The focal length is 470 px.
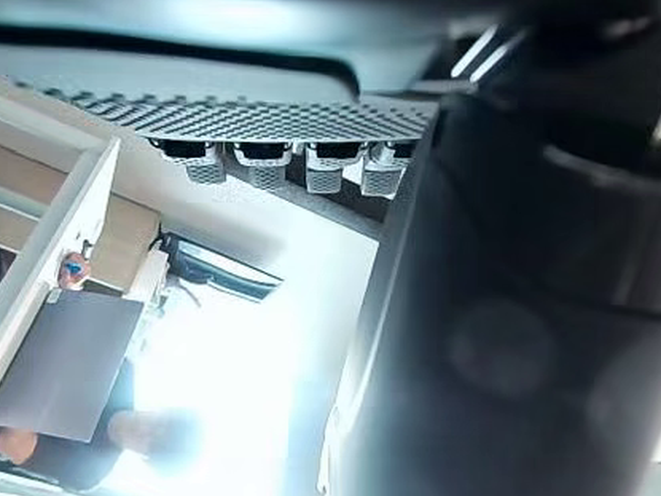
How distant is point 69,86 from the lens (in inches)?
2.41

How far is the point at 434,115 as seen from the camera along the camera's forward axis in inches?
2.46

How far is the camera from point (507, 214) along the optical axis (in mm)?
48

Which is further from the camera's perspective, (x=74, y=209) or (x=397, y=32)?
(x=74, y=209)

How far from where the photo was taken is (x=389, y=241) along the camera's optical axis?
0.066 m

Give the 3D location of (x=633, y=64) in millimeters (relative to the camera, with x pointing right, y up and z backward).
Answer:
(28, 17, -45)

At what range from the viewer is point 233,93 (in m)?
0.064

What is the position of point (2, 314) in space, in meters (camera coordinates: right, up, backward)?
(-0.585, -0.118, -0.815)

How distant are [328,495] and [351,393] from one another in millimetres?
25

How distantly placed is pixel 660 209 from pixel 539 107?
0.048 ft

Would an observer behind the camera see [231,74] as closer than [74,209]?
Yes

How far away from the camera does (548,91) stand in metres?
0.048

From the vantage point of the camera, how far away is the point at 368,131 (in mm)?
77

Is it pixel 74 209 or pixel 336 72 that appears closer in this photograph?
pixel 336 72

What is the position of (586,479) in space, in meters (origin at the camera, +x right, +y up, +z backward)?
(0.026, -0.024, -0.050)

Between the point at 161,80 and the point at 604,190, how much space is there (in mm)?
52

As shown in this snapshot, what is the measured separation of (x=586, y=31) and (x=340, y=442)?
0.057m

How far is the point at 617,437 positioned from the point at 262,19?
0.179 ft

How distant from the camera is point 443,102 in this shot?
0.057 m

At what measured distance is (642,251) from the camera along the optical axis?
0.150 feet
